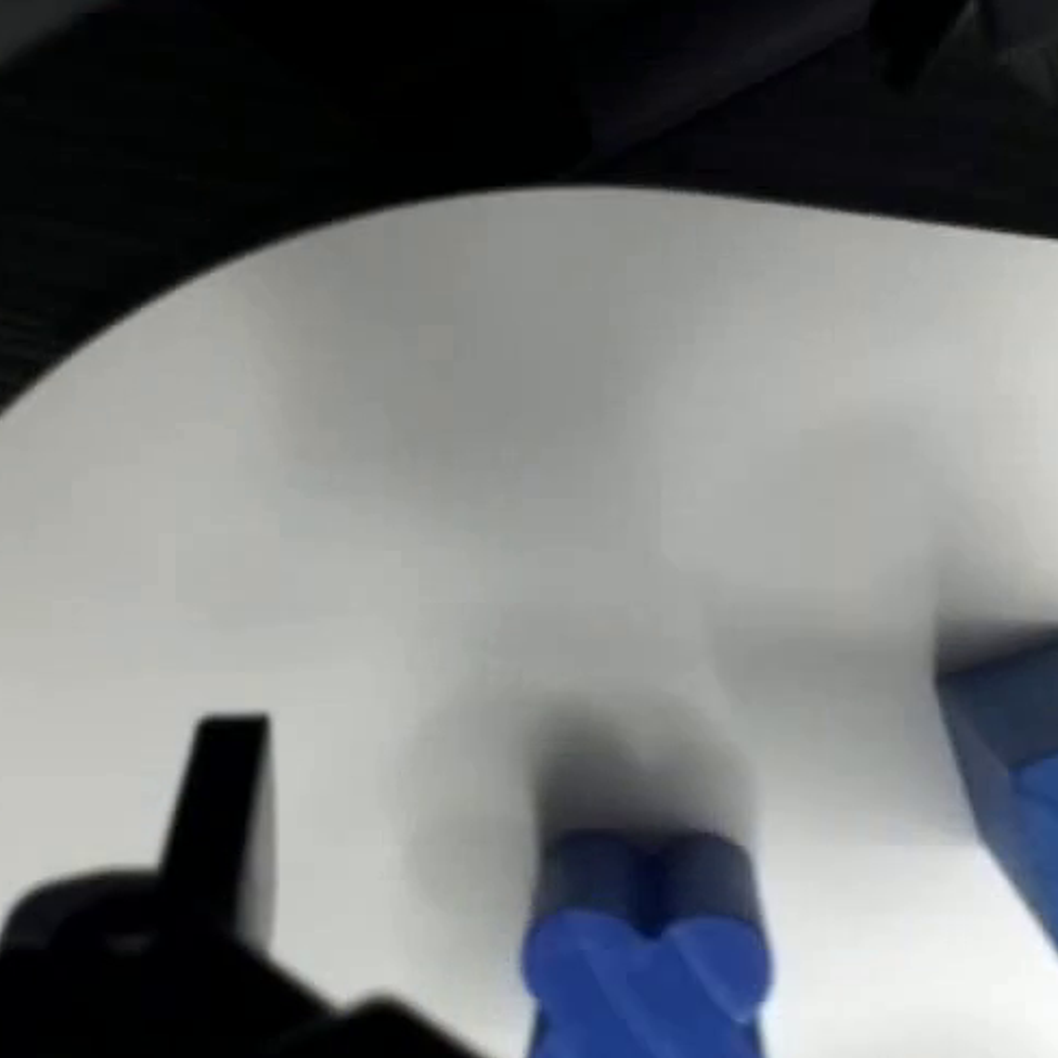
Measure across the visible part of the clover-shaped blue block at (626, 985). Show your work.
Real size: about 3.5 cm
Edges: (527, 985), (768, 985)
Size in pixels = 768 - 527 = 241 px
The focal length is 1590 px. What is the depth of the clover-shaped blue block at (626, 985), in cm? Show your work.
Depth = focal length * real size / size in pixels = 1590 * 3.5 / 241 = 23.1 cm
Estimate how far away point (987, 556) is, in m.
0.254
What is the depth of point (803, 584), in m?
0.259
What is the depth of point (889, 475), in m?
0.254
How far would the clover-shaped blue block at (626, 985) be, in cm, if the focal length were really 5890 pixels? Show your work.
Depth = focal length * real size / size in pixels = 5890 * 3.5 / 241 = 85.5 cm
